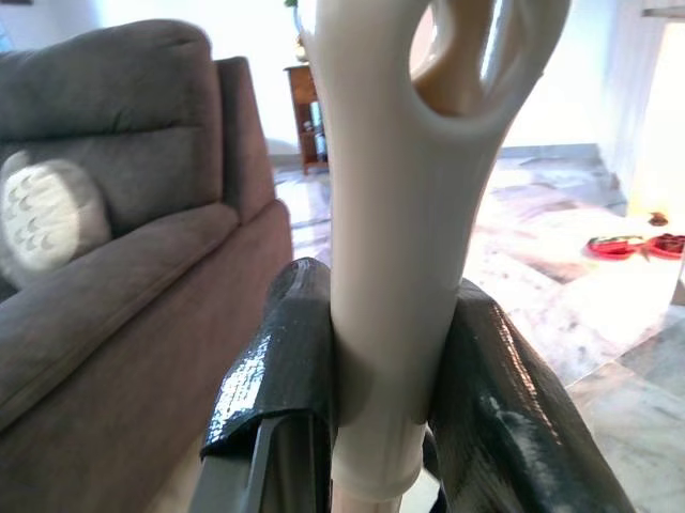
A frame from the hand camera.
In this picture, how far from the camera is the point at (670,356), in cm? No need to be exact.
Roughly 111 cm.
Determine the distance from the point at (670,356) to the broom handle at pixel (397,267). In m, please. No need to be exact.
Roughly 1.37 m.
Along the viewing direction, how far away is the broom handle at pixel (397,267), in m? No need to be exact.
Roughly 0.06 m.
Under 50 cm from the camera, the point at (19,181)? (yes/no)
No.
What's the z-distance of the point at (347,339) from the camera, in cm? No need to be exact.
Roughly 7 cm.
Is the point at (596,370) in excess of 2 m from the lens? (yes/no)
No.
